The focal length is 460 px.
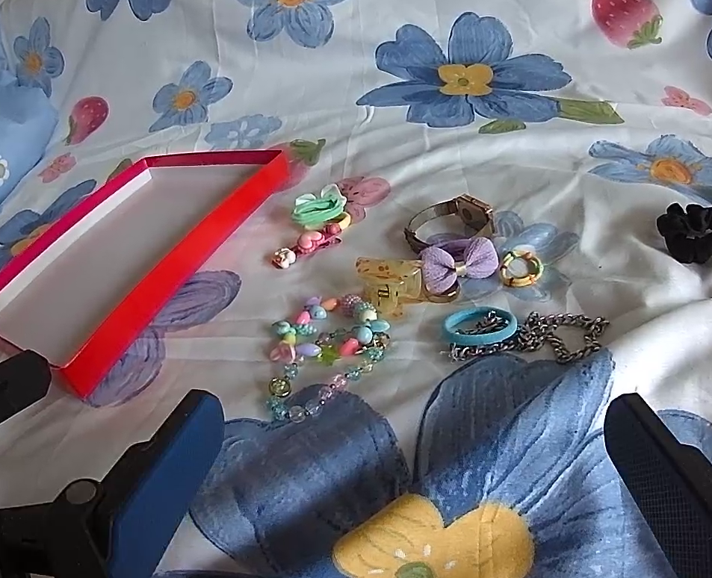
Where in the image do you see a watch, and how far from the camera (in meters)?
(452, 216), 0.350 meters

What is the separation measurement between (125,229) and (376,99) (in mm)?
360

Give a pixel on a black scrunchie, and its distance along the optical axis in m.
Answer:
(704,231), 0.254 m

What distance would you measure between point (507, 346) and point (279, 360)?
12.4 cm

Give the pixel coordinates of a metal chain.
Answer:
(559, 336)

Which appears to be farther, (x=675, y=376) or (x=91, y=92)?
(x=91, y=92)

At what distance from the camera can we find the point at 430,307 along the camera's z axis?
271 millimetres

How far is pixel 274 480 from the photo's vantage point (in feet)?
0.584

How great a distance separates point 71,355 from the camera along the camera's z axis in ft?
0.941

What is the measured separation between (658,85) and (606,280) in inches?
17.70

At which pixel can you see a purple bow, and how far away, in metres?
(459, 265), 0.281 metres

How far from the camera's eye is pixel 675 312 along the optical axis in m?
0.201

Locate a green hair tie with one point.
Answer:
(317, 207)

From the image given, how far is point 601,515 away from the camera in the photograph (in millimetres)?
139

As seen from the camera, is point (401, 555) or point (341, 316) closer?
point (401, 555)

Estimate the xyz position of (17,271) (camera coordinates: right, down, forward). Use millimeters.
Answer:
(-336, -11, 364)

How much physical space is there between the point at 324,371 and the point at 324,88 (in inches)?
19.75

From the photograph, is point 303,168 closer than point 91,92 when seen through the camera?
Yes

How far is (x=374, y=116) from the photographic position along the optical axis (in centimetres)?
53.8

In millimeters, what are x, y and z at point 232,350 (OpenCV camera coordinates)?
(-74, 37, 267)

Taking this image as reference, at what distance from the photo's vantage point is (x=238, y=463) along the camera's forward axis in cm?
19.5

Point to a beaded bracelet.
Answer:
(327, 347)

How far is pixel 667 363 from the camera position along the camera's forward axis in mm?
178
